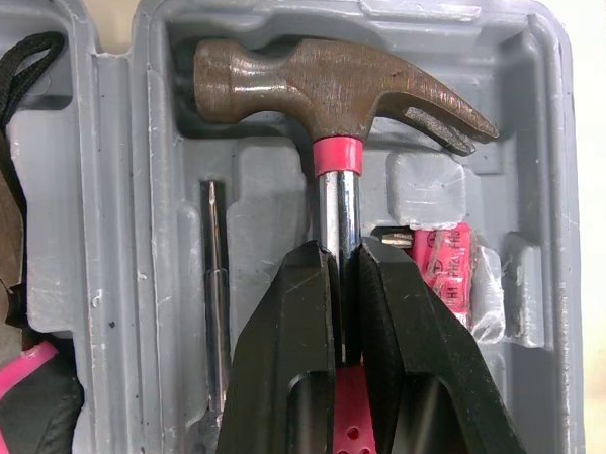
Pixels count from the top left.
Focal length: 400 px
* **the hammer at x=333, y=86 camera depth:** 0.093 metres
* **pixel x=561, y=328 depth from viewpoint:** 0.108 metres
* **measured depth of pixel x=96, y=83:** 0.089 metres
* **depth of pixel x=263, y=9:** 0.095 metres
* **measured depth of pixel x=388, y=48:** 0.110 metres
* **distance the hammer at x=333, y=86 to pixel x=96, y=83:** 0.054 metres
